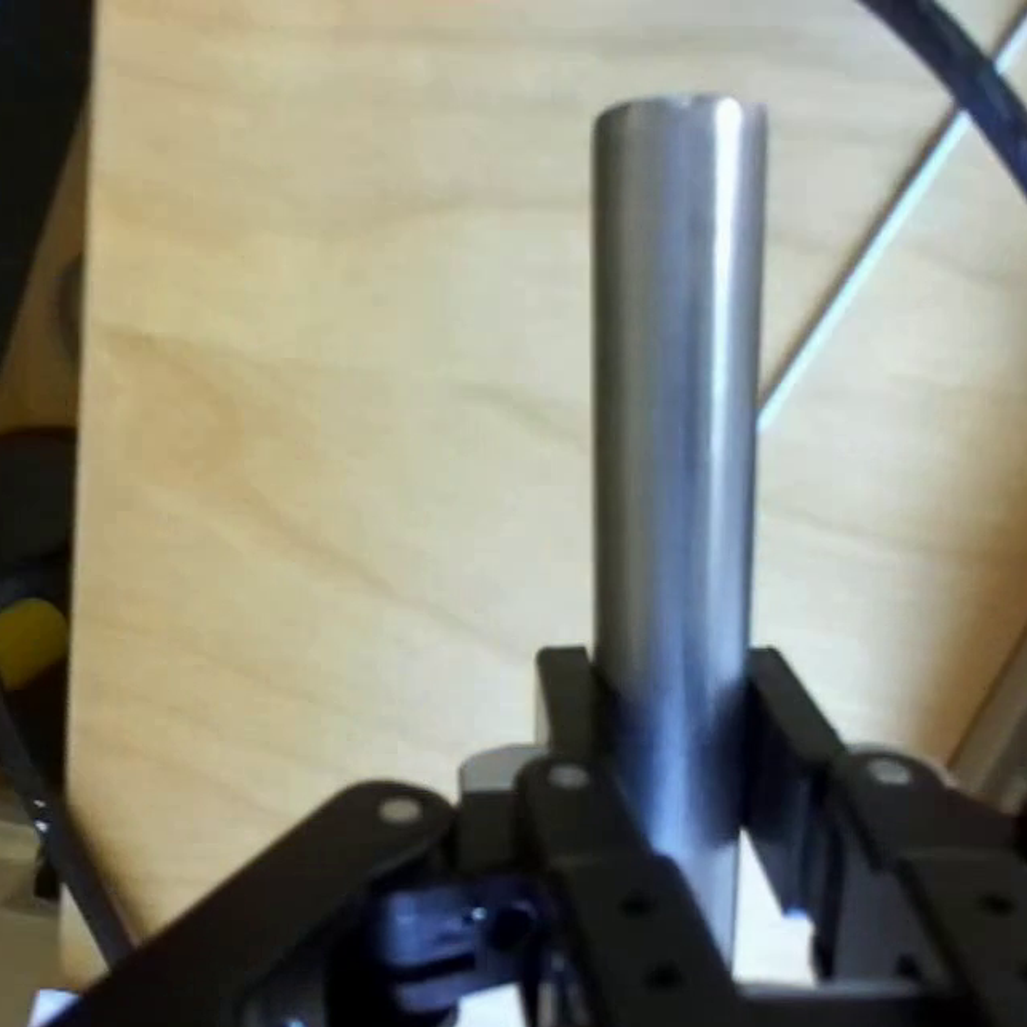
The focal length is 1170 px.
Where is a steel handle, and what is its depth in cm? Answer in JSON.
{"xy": [679, 398], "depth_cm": 14.3}
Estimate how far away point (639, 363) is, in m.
0.143
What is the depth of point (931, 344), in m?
0.218
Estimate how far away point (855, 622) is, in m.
0.238
